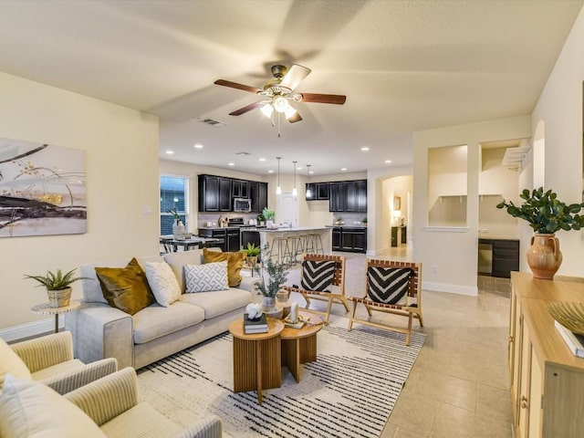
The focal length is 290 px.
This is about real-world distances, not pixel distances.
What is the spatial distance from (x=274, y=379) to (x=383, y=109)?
3486 mm

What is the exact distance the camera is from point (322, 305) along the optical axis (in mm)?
4277

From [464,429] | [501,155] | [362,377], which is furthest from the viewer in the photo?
[501,155]

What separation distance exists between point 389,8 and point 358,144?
4056 millimetres

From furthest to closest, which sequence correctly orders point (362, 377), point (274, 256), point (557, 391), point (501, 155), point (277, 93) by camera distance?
1. point (274, 256)
2. point (501, 155)
3. point (277, 93)
4. point (362, 377)
5. point (557, 391)

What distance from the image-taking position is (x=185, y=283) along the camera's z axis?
3225mm

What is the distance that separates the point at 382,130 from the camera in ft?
16.4

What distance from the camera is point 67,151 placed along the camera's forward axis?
3436mm

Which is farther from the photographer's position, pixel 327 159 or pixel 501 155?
pixel 327 159

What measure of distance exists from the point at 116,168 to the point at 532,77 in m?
4.96

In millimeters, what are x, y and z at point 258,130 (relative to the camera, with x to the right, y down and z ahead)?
(-569, -1520, 4996)

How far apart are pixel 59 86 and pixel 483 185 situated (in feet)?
23.4

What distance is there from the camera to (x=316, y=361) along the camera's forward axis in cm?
260

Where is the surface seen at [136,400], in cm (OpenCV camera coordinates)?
(-74, 86, 139)

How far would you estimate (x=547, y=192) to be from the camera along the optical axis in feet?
6.33

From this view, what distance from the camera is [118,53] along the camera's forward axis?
2.61m

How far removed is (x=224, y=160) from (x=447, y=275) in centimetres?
574

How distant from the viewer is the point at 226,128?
4.88 m

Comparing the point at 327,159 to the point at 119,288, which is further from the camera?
the point at 327,159

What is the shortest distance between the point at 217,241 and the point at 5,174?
3936mm

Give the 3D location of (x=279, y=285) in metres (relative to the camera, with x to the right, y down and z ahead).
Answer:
(-0.10, 0.56, 2.46)

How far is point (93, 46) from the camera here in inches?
98.3

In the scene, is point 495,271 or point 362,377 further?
point 495,271
